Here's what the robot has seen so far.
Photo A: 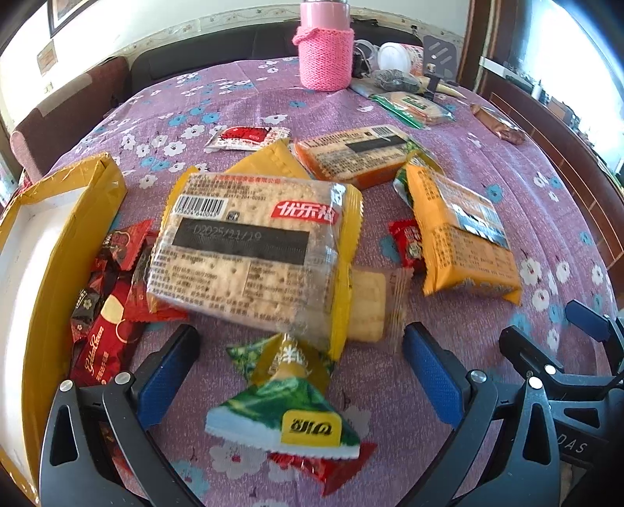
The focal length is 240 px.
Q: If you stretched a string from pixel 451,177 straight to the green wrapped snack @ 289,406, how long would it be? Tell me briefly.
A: Looks like 213 mm.
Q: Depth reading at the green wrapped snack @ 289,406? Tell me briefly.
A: Somewhere near 65 mm.
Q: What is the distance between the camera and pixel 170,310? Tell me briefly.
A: I'd say 104 mm.
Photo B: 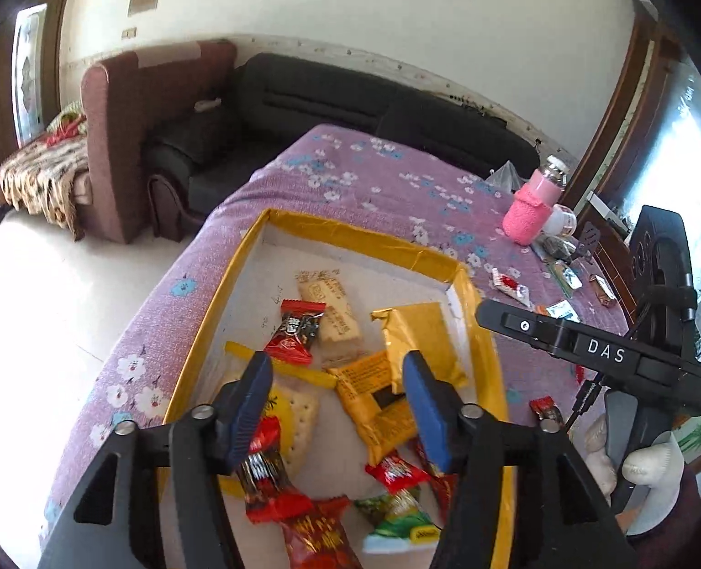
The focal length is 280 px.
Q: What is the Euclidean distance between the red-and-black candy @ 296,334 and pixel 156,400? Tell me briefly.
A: Best guess: 115 mm.
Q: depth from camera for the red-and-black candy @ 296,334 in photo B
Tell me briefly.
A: About 203 mm.
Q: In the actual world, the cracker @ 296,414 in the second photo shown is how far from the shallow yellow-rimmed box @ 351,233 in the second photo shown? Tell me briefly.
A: ~180 mm
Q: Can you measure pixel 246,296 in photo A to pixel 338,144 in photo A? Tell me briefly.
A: The distance is about 135 mm.
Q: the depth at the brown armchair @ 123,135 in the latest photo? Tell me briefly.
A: Maybe 712 mm.
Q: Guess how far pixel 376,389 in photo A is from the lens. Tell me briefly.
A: I'd estimate 96 mm.
